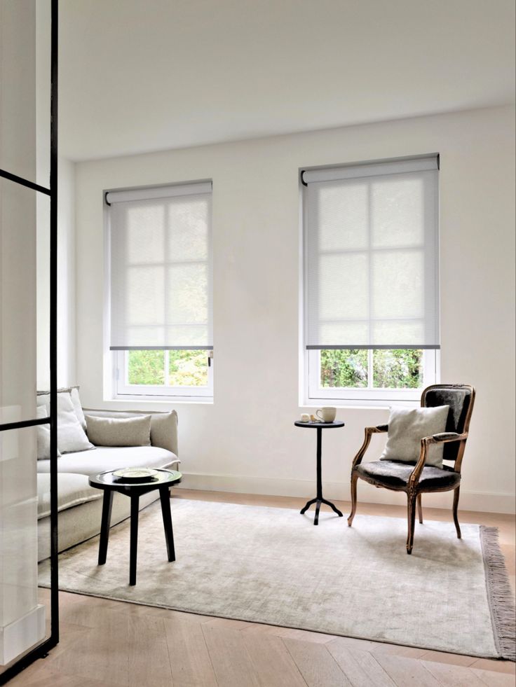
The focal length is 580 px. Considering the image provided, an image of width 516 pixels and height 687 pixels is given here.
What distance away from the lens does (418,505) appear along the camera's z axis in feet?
13.5

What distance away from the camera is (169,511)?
331cm

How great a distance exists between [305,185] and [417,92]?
1.23 metres

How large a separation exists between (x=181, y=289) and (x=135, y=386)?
3.50 ft

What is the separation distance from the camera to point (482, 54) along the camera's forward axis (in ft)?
12.0

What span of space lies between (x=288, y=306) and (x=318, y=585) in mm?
2558

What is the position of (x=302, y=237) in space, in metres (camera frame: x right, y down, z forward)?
(0.39, -0.92, 5.07)

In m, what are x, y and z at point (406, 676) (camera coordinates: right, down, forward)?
(0.55, 1.24, 2.17)

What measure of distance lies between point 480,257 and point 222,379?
237 cm

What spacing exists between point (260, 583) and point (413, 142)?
3538 millimetres

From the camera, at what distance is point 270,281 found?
5070 millimetres

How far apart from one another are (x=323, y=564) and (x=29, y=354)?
6.55 ft

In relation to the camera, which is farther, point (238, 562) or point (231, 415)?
point (231, 415)

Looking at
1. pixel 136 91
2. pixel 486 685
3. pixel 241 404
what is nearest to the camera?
pixel 486 685

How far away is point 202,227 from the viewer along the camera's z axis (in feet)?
17.6

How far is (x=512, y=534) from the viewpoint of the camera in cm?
389

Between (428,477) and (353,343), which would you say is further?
(353,343)

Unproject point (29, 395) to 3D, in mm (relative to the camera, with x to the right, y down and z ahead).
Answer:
(-925, 210, 2361)

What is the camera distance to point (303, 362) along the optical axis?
5.09 metres

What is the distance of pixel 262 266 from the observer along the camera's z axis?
5098mm

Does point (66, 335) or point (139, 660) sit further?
point (66, 335)

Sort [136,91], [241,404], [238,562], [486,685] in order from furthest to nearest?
[241,404]
[136,91]
[238,562]
[486,685]

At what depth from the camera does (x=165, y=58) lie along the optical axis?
12.2 feet
